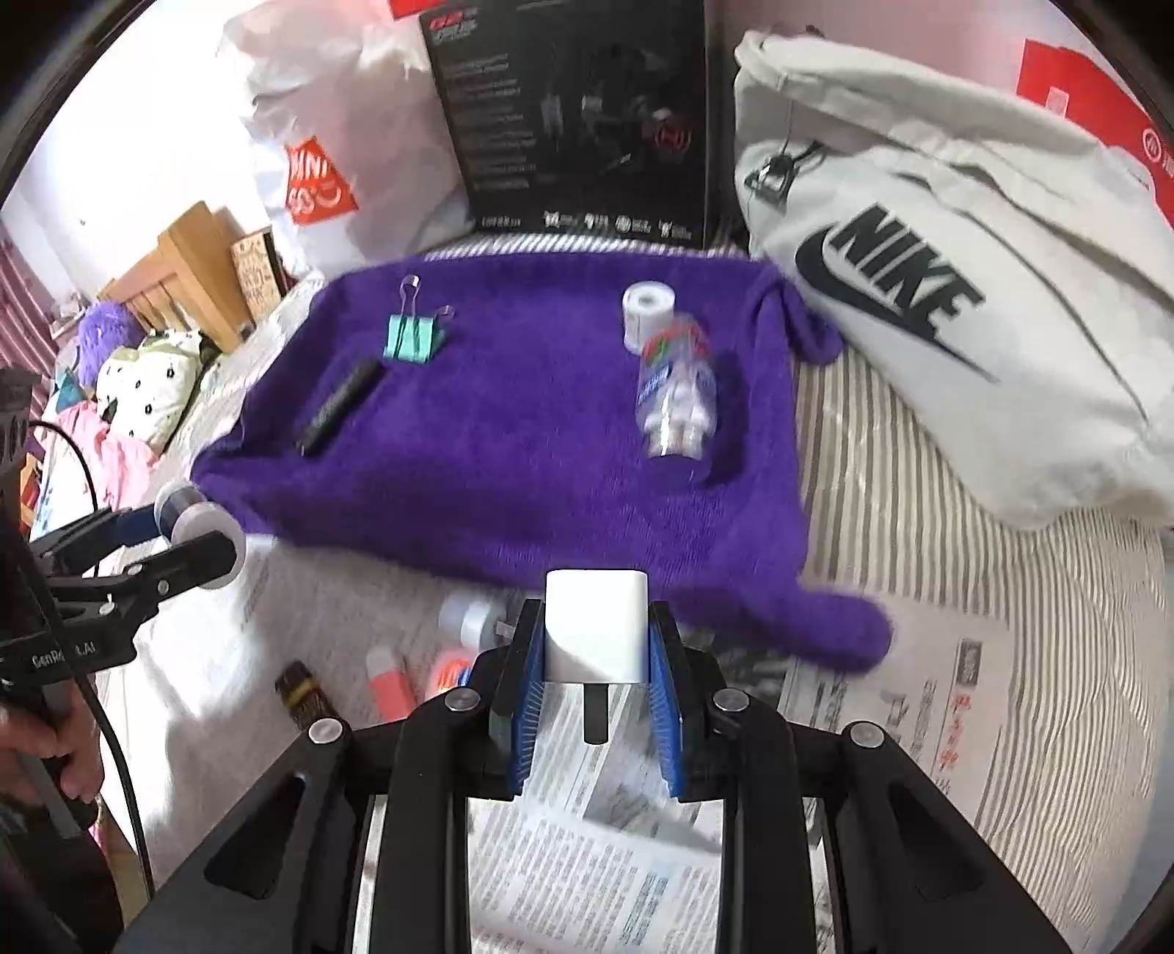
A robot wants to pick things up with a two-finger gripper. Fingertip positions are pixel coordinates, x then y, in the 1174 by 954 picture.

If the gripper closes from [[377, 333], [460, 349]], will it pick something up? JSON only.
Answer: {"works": true}

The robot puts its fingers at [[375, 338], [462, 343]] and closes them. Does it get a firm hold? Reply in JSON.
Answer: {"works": true}

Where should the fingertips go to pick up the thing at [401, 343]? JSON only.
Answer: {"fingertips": [[378, 339], [455, 344]]}

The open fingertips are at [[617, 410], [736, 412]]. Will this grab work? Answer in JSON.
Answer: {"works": true}

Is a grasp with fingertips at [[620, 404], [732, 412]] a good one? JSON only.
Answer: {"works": true}

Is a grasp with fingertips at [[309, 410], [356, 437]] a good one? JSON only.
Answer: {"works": true}

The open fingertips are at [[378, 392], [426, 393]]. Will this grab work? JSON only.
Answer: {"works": false, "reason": "misses"}

